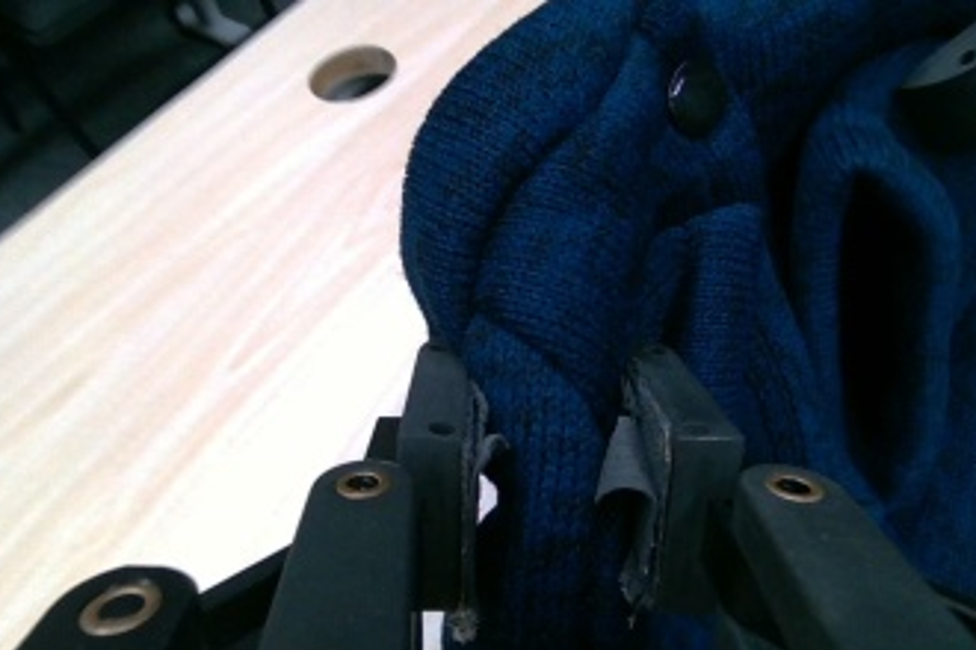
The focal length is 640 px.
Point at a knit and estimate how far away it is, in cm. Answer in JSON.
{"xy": [557, 370], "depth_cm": 8.8}
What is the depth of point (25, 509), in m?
0.239
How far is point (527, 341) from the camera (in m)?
0.089
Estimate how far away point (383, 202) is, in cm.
29.9
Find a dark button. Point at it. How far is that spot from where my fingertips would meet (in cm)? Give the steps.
Where the fingertips would meet: pixel (543, 397), depth ~ 11.4 cm
Dark button: pixel (696, 96), depth ~ 10.0 cm
Forward = object depth - fingertip depth = 10.0 - 11.4 = -1.4 cm
Right of the fingertips ~ 2.3 cm
Down from the fingertips ~ -4.8 cm
Straight-line distance = sqrt(forward**2 + right**2 + down**2) = sqrt((-1.4)**2 + 2.3**2 + (-4.8)**2) = 5.5 cm
